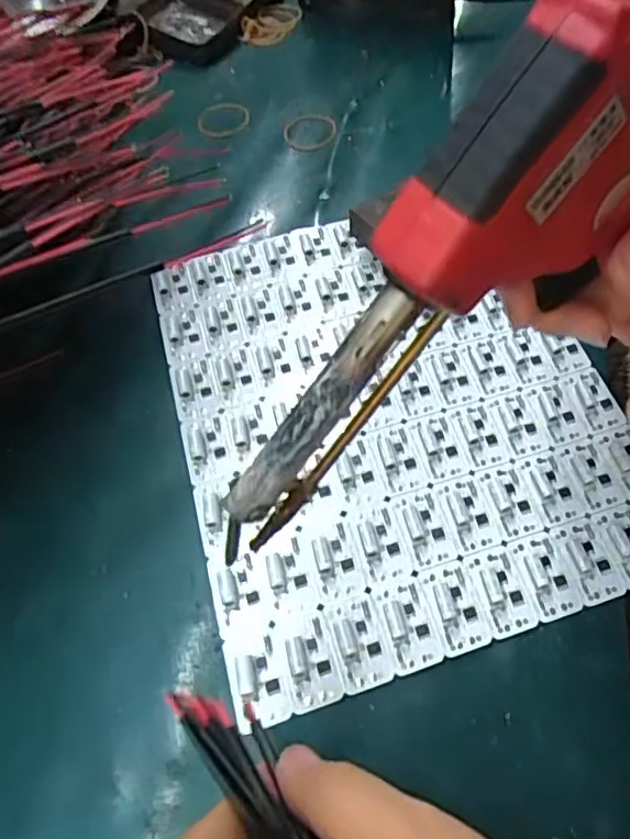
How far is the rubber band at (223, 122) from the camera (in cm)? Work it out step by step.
Endpoints: (197, 127), (250, 113)
Actual size ~ 3.6 cm
Apparent size = sqrt((250 - 197)**2 + (127 - 113)**2) = 55 px
Focal length ~ 640 px
Distance = focal length * actual size / apparent size = 640 * 3.6 / 55 = 41.9 cm
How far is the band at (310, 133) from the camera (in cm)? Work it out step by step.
Endpoints: (282, 132), (339, 132)
Actual size ~ 3.7 cm
Apparent size = 339 - 282 = 57 px
Distance = focal length * actual size / apparent size = 640 * 3.7 / 57 = 41.5 cm
